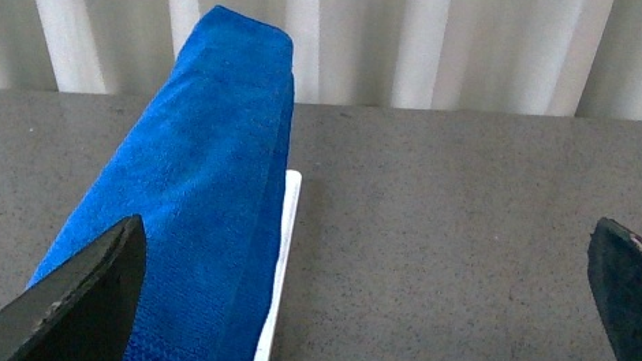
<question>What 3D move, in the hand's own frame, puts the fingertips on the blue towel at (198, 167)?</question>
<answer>7.8cm to the left / 12.1cm down / 20.0cm forward.</answer>
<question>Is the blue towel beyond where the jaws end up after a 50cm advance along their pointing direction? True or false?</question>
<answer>False.</answer>
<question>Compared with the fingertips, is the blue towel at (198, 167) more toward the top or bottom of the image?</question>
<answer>Top.</answer>
